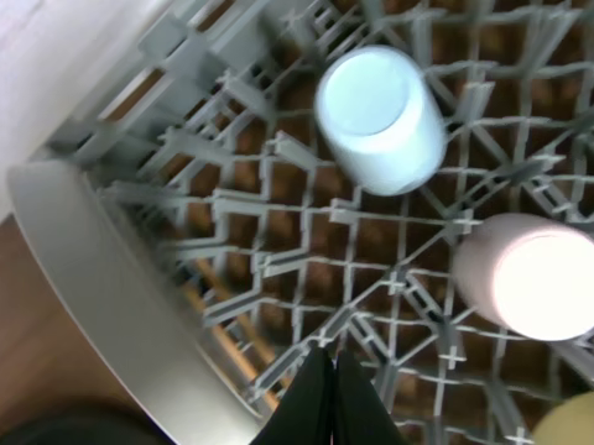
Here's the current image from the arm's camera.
What's the z-distance of the surface at (x=38, y=36) from the camera? Tell me briefly.

In this image, the depth of the surface at (x=38, y=36) is roughly 11.7 inches.

The surface at (x=402, y=412) — depth? Tell me briefly.

Relative to the camera, the surface at (x=402, y=412) sits at a depth of 11.9 inches.

Give the depth of the surface at (x=423, y=45) relative to the camera. Tell me briefly.

In this image, the depth of the surface at (x=423, y=45) is roughly 11.3 inches.

